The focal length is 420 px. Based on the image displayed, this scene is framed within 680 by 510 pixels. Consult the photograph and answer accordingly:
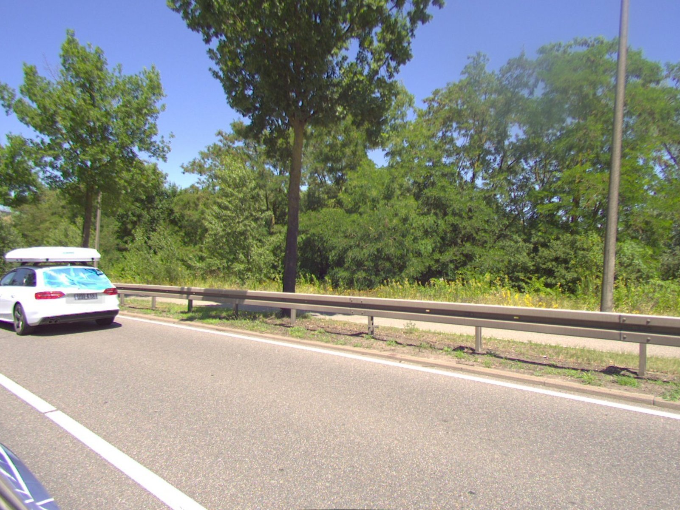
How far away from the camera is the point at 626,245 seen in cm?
1513

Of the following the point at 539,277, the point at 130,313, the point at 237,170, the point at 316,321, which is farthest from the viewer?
the point at 237,170

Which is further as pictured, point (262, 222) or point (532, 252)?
point (262, 222)

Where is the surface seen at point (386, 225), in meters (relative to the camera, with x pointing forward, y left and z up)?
(18.67, -2.06, 1.27)

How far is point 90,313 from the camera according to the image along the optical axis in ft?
25.6

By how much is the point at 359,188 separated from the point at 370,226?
13.0 feet

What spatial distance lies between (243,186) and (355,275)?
8723 millimetres

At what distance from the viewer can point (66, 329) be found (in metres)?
7.72

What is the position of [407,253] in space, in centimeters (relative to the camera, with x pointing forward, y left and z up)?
(1831, -293, 9)

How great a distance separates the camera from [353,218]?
66.3 feet

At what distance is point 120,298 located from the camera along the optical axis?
8.31 m

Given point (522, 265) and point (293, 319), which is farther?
point (522, 265)

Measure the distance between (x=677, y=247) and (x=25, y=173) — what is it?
34.9 m

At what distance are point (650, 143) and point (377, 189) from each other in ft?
37.3

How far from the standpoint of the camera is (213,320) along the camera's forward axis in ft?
32.2

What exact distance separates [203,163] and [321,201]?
809 cm

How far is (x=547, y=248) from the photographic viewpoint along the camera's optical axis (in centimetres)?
1727

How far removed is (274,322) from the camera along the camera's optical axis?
30.4ft

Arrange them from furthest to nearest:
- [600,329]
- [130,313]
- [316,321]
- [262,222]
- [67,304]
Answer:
[262,222]
[316,321]
[130,313]
[67,304]
[600,329]

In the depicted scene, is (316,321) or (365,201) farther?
(365,201)

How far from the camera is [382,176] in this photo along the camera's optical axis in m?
21.3

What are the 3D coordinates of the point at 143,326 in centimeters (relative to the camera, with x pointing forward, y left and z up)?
(981, 450, -159)

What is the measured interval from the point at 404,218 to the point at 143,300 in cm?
1257
